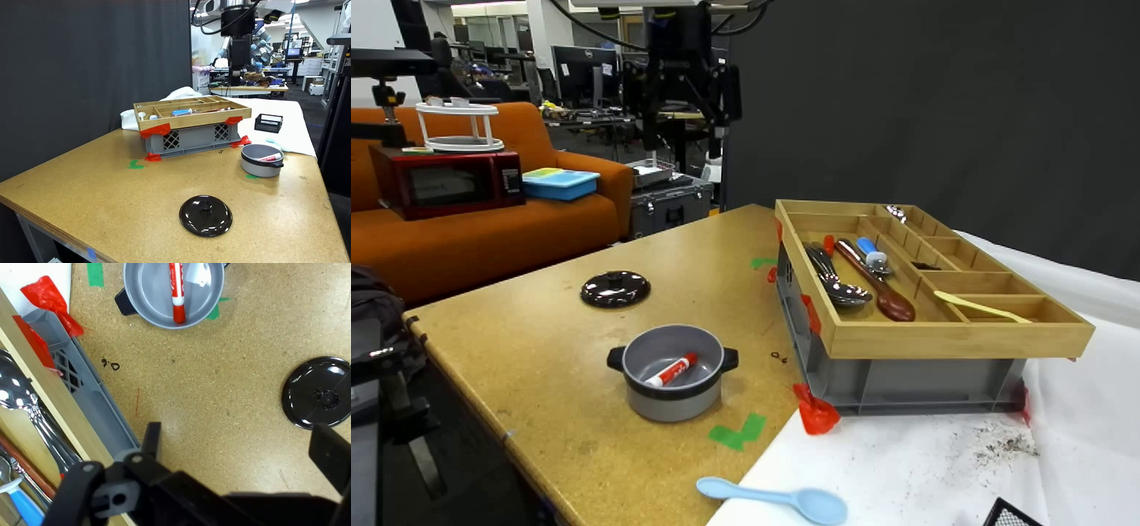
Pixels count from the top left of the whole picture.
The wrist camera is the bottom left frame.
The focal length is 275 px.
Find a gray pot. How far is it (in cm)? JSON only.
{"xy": [150, 295], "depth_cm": 40.7}
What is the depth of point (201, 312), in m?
0.40
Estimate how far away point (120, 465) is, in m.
0.11
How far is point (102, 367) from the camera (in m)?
0.45
